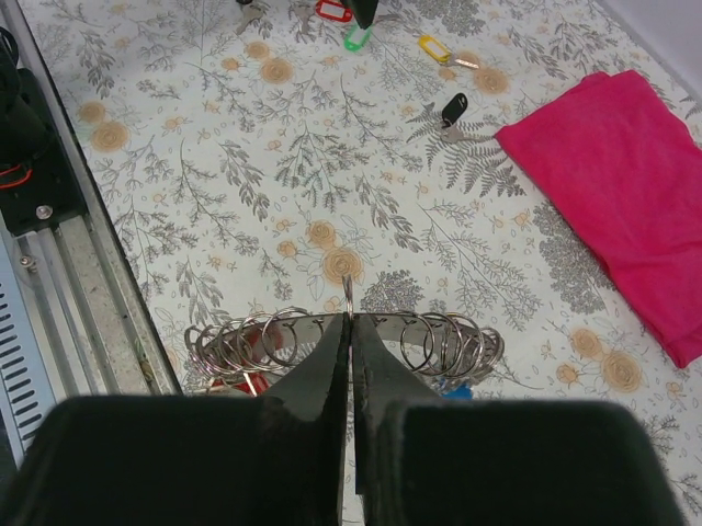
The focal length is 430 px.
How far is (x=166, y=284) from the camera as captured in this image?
0.407 m

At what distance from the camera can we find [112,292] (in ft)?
1.312

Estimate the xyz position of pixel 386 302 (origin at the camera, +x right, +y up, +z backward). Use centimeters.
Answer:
(3.1, -3.4, -41.7)

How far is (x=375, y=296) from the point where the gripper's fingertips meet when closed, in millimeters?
270

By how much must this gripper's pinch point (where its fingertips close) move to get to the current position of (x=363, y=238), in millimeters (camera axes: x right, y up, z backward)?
(10, 49, -291)

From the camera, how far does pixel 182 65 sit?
50.3cm

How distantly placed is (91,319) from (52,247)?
0.087 m

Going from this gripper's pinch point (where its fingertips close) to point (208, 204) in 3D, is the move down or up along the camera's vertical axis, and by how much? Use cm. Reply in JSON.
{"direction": "up", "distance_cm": 8.4}

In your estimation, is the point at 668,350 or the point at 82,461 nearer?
the point at 82,461

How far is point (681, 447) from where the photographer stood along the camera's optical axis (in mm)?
390

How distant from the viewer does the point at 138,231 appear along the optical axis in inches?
16.66

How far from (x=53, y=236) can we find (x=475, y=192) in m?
0.434

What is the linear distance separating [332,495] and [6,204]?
0.488 m

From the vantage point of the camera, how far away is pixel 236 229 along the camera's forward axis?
1.418 feet

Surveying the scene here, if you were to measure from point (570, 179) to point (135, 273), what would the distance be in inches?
18.19

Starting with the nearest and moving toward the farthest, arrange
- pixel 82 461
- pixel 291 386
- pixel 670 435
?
pixel 82 461 → pixel 291 386 → pixel 670 435

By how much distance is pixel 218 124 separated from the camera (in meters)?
0.477

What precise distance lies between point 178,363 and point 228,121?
10.59 inches

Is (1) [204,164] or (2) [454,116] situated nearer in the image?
(1) [204,164]

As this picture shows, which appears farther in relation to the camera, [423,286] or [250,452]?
[423,286]

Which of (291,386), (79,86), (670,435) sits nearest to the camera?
(291,386)

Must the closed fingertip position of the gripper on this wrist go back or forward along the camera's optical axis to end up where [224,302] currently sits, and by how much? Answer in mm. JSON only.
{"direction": "forward", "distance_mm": 255}

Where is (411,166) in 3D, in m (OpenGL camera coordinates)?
(0.063, 0.113, -0.477)

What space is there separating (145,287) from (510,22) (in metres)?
0.565

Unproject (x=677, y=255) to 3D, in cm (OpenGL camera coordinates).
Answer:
(33.6, 1.3, -44.2)

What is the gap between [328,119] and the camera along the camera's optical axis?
49.0cm

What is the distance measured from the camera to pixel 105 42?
0.506 meters
